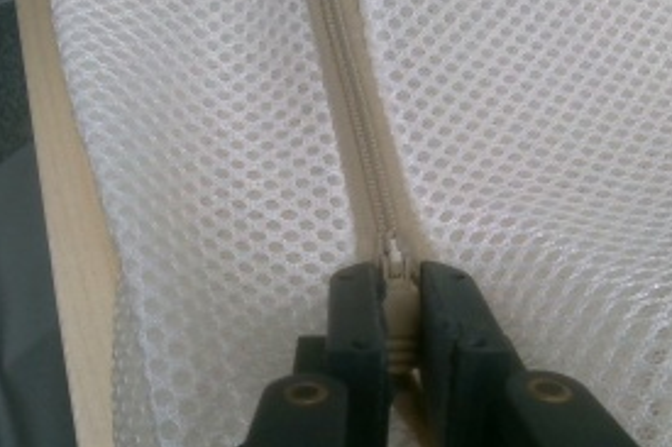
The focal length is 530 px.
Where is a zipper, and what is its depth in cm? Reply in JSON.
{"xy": [389, 245], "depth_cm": 10.0}
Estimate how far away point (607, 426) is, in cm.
6.0
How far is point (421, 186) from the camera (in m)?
0.111
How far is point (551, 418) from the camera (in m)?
0.062
